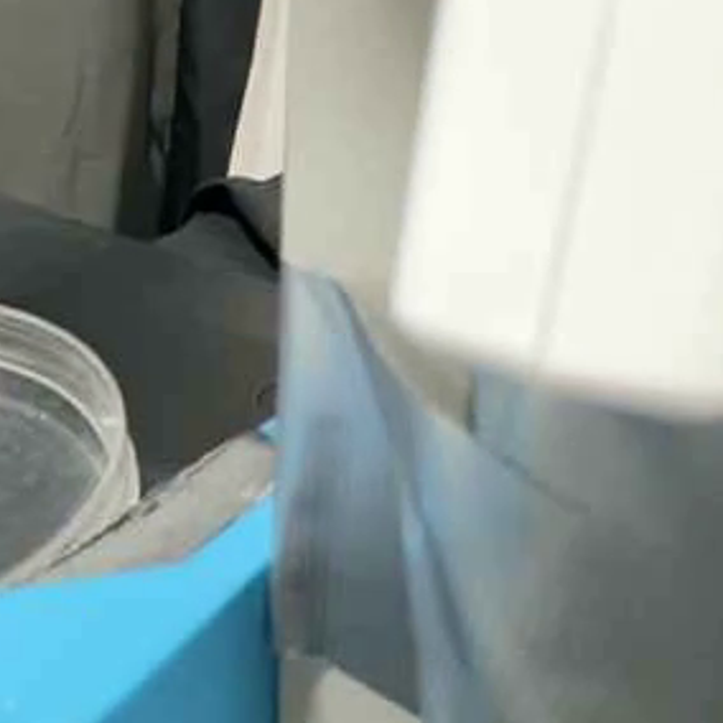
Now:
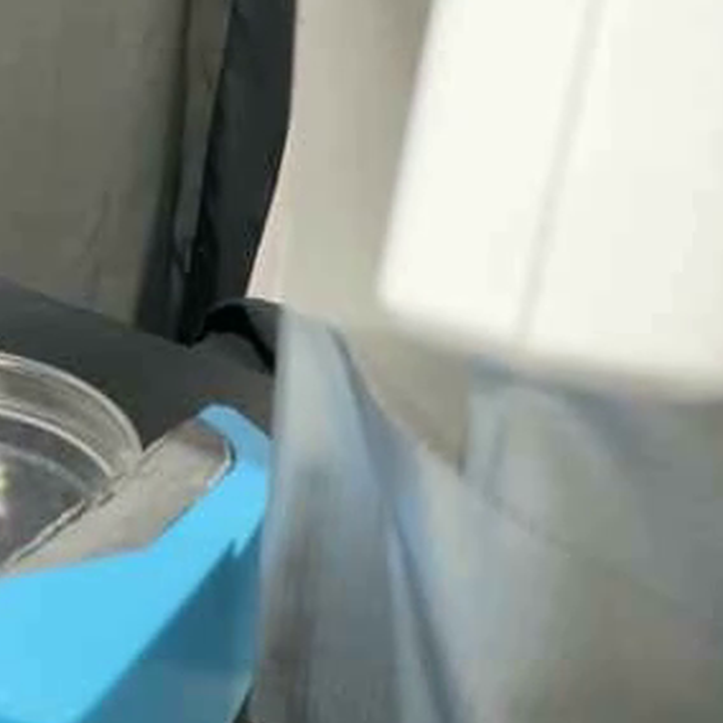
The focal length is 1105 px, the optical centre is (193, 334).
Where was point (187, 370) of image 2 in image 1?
[180, 279]
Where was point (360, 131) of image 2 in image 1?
[357, 92]
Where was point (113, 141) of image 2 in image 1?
[82, 20]
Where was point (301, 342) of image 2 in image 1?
[303, 292]
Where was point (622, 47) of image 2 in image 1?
[635, 73]
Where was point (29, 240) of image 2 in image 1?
[4, 129]
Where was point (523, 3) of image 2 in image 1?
[532, 24]
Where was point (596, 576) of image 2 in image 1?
[608, 533]
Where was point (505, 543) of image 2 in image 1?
[517, 501]
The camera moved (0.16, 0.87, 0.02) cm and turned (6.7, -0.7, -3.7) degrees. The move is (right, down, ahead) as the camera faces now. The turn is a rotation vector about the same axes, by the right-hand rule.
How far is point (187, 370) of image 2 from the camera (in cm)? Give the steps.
Same point in image 1: (180, 279)
Lens distortion: small
Without the rotation = (180, 279) rotated by (-6.7, 0.7, 3.7) degrees = (193, 408)
Parallax in y = 408 - 370 = 38 px
Pixels from centre = 408 - 334 = 74 px
Depth = (focal length · move down - pixels from centre · move ahead) / parallax = (1105 · 0.87 - 74 · 0.02) / 38 = (961.35 - 1.48) / 38 = 959.87 / 38 = 25.3 cm
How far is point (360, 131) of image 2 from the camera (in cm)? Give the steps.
Same point in image 1: (357, 92)
Lens distortion: small
Without the rotation = (357, 92) rotated by (-6.7, 0.7, 3.7) degrees = (379, 235)
Parallax in y = 235 - 131 = 104 px
Pixels from centre = 235 - 334 = -99 px
Depth = (focal length · move down - pixels from centre · move ahead) / parallax = (1105 · 0.87 - (-99) · 0.02) / 104 = (961.35 - (-1.98)) / 104 = 963.33 / 104 = 9.3 cm
